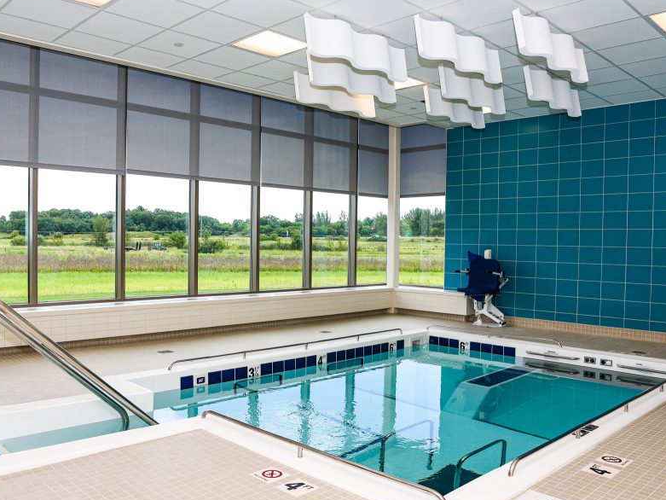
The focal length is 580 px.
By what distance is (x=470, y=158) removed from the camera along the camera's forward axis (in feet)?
30.6

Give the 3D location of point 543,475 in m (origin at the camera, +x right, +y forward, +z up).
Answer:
(1.06, 2.95, -1.14)

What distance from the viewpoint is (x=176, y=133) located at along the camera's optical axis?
719 centimetres

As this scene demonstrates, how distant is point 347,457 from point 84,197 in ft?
14.4

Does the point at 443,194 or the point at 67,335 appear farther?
the point at 443,194

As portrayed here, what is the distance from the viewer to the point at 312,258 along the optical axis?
9.10 meters

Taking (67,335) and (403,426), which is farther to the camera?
(67,335)

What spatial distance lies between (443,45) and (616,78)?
293 centimetres

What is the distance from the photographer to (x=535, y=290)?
862cm

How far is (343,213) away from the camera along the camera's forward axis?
9.61 meters

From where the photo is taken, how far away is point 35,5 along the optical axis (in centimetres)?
466

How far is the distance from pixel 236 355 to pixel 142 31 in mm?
3201

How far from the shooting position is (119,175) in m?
6.73

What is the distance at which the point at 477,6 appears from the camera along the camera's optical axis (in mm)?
4663

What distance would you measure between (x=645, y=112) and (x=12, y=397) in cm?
783

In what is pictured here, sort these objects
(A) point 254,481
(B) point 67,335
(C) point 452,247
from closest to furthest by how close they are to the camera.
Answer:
(A) point 254,481
(B) point 67,335
(C) point 452,247

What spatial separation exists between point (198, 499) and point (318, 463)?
66cm

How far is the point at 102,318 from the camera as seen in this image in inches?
246

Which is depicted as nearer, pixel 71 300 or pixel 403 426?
pixel 403 426

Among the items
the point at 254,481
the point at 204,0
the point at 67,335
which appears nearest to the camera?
the point at 254,481

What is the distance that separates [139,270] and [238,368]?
222cm

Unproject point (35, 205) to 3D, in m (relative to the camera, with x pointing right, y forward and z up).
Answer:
(-3.20, 6.10, 0.48)

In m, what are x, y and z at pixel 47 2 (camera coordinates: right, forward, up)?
(-2.30, 4.61, 1.99)
